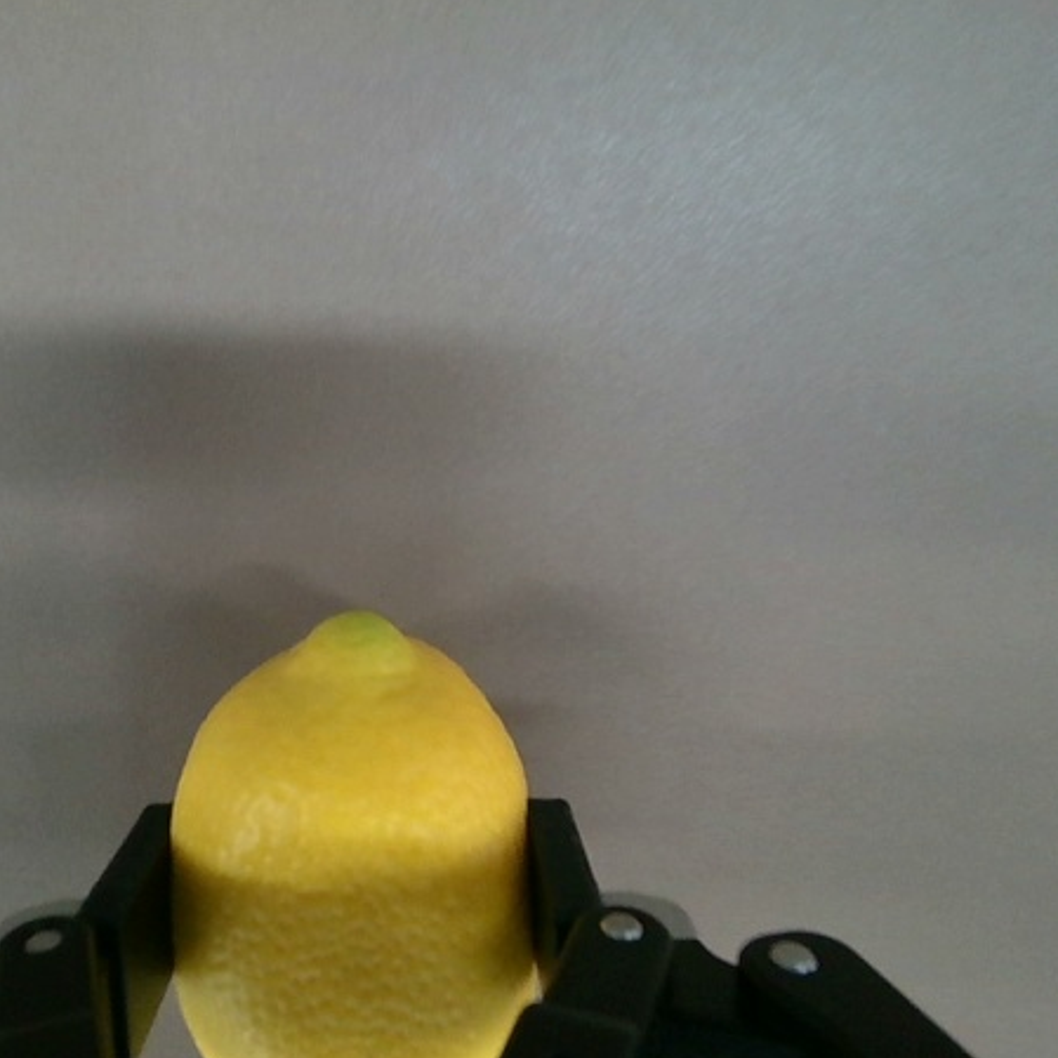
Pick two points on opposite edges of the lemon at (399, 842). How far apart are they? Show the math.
Physical size: about 5.5 cm
Edge pixels: (173, 842), (524, 842)
Size in the image = 524 - 173 = 351 px
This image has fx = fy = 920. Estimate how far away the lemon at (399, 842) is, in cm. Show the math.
Distance from the camera = focal length * physical size / size in the image = 920 * 5.5 / 351 = 14.4 cm
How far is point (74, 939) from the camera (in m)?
0.113
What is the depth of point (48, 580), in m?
0.196
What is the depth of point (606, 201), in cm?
17.5
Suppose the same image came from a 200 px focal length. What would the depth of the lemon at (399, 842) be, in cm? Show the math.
Distance from the camera = focal length * physical size / size in the image = 200 * 5.5 / 351 = 3.1 cm
